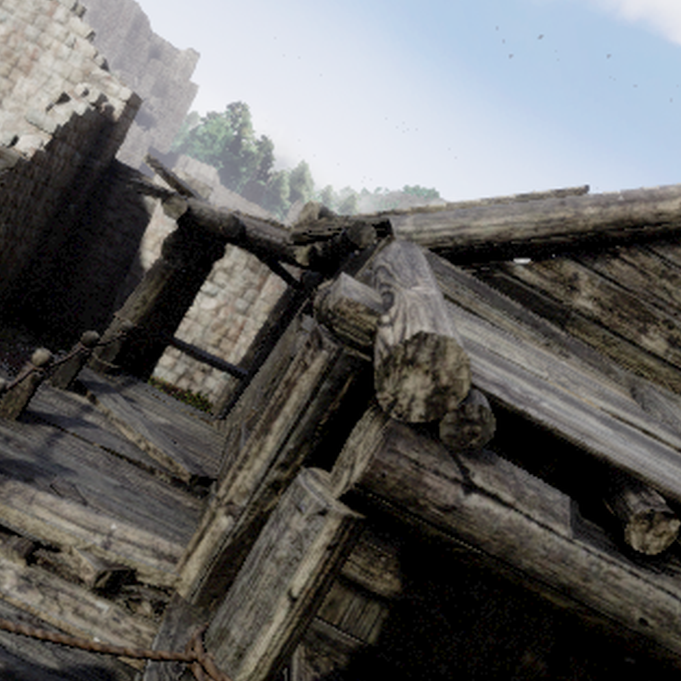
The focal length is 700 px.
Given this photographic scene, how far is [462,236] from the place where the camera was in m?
5.58

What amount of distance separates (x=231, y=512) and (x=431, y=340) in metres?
2.56

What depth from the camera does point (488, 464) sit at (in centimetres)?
340

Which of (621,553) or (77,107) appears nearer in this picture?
(621,553)

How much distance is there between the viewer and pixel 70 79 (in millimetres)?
20258

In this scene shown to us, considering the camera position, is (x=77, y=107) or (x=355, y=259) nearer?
(x=355, y=259)

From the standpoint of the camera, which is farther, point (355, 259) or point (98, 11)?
point (98, 11)

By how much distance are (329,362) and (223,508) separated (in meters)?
1.34

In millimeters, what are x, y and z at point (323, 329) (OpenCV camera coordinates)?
(-154, -73, 5325)

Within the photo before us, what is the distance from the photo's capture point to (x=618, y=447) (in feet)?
12.4

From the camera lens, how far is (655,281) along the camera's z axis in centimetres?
589

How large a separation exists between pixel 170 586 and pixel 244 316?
1880 cm

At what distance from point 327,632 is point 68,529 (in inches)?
84.8

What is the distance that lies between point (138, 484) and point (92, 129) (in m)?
15.7

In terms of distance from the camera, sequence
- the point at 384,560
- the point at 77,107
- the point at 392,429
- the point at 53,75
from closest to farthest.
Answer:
the point at 392,429 → the point at 384,560 → the point at 77,107 → the point at 53,75

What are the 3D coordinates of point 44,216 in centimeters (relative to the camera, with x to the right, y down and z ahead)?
(-844, -348, 1941)

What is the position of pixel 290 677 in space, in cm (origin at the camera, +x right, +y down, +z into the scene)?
(-38, 244, 489)

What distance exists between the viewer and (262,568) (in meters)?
3.23

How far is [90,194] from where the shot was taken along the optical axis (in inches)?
830

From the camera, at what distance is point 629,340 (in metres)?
5.94

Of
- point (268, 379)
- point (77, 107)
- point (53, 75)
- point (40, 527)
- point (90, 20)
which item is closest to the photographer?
point (40, 527)

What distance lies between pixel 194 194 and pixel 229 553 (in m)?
7.09

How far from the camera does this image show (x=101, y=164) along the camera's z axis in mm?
20572
